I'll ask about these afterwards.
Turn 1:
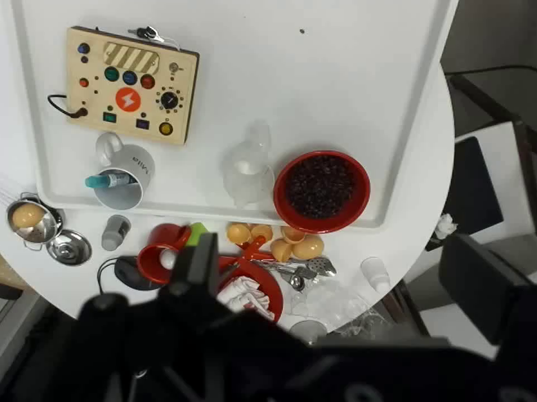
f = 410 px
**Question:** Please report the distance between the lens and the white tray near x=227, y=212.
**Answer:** 76 cm

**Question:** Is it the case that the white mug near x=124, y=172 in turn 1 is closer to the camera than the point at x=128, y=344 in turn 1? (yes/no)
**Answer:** no

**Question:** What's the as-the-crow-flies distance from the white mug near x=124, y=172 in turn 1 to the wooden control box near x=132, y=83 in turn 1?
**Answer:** 14 cm

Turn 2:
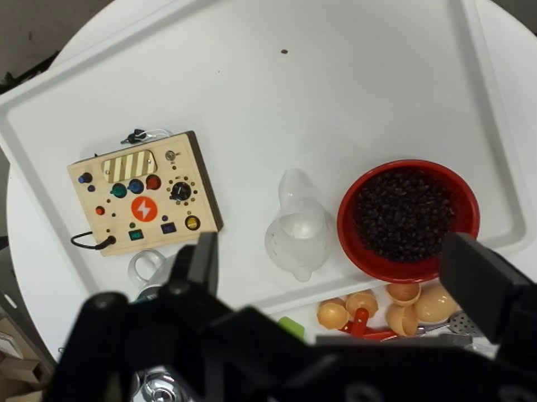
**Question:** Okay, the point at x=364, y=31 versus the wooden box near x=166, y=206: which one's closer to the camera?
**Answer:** the point at x=364, y=31

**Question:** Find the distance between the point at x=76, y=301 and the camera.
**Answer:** 70 cm

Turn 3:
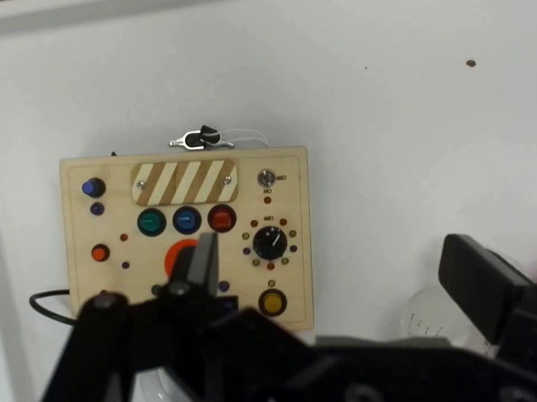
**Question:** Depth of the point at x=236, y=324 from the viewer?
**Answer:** 9 cm

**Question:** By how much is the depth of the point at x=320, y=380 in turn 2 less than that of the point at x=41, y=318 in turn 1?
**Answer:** 129 cm

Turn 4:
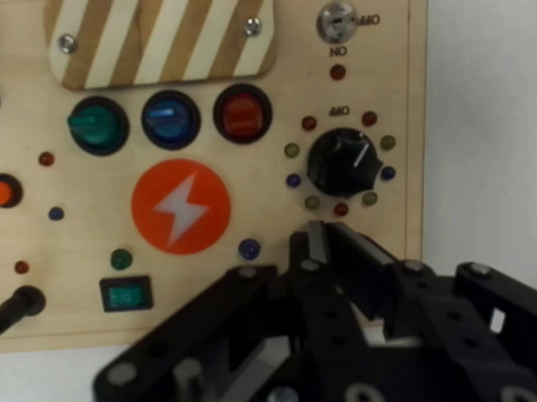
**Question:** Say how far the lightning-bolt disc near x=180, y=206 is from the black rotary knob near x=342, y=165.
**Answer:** 7 cm

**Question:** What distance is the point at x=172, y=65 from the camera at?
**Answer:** 15 cm

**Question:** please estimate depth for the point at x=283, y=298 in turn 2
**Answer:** 61 cm

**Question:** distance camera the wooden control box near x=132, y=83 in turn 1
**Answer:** 63 cm

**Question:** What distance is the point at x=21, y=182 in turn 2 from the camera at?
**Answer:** 62 cm

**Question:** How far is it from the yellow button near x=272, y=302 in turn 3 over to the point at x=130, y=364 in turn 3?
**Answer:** 23 cm

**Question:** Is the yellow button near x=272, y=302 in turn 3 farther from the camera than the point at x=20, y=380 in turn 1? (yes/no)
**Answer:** no

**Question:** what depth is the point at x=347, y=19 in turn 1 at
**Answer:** 61 cm

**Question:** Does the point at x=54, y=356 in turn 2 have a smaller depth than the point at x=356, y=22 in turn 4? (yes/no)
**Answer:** no

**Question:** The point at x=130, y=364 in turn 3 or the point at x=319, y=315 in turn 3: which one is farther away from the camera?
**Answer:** the point at x=319, y=315 in turn 3

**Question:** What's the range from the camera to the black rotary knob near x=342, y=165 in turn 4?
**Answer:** 15 cm

